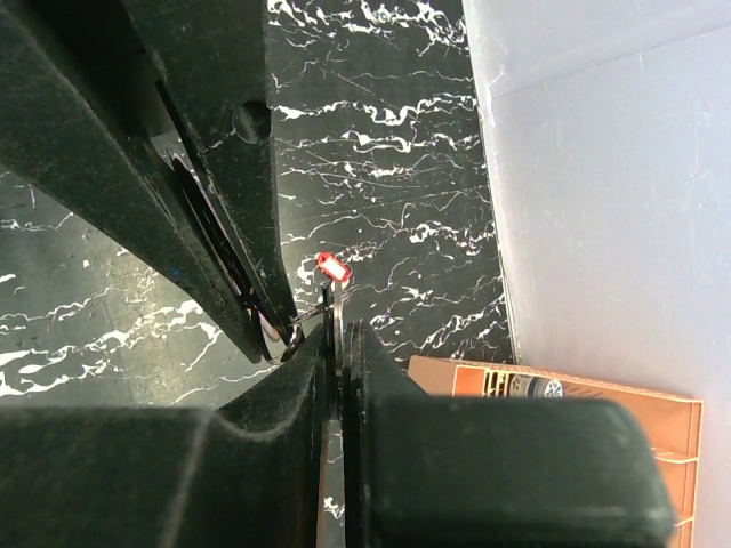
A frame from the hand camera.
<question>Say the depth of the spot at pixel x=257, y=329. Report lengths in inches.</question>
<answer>Close to 5.3 in.</answer>
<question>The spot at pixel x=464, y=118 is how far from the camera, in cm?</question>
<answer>Roughly 71.8 cm.</answer>
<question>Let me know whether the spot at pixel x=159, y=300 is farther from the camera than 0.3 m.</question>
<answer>Yes.</answer>
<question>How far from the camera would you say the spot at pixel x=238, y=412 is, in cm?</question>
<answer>Somewhere near 7.5 cm.</answer>
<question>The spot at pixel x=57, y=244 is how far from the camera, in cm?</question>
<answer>39.0 cm, roughly.</answer>
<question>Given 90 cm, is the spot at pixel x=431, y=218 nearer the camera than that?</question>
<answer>Yes.</answer>
